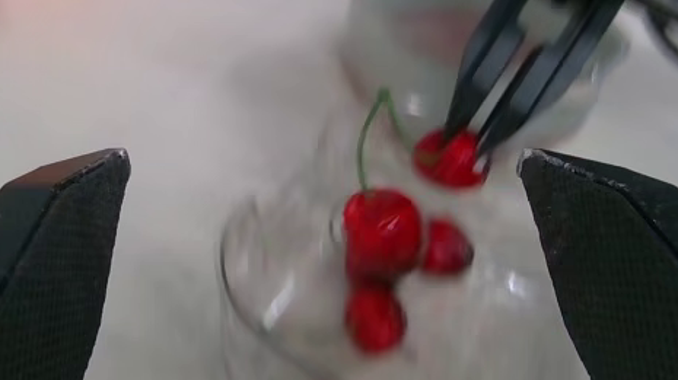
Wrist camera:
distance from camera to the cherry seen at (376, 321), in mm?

255mm

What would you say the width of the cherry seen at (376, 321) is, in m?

0.026m

